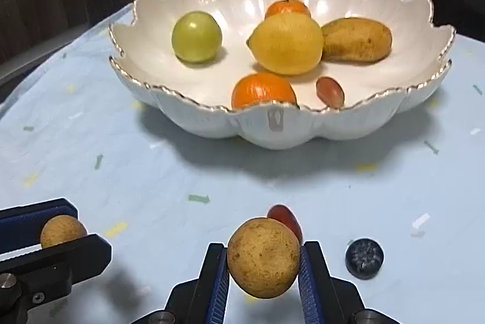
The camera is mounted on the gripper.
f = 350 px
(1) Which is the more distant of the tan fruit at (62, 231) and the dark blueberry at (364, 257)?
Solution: the dark blueberry
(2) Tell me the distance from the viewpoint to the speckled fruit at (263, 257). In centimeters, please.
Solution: 10.8 cm
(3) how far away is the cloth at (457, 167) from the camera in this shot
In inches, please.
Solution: 9.0 in
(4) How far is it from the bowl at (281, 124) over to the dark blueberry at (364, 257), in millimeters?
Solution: 84 mm
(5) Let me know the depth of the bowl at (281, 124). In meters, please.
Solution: 0.189 m
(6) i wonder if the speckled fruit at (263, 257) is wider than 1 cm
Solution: yes
